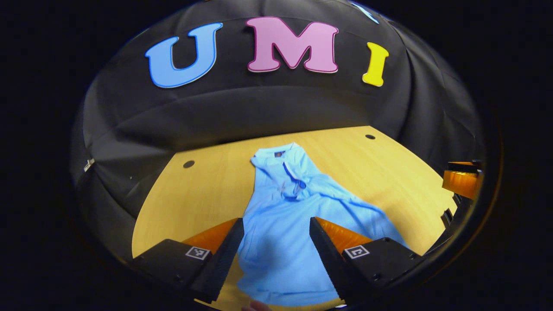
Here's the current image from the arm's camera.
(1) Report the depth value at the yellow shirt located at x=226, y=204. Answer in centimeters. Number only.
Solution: not in view
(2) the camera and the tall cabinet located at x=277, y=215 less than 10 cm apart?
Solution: no tall cabinet in view
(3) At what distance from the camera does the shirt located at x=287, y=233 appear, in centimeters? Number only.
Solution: 23.1
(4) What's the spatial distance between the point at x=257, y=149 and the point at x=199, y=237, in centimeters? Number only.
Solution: 47.8
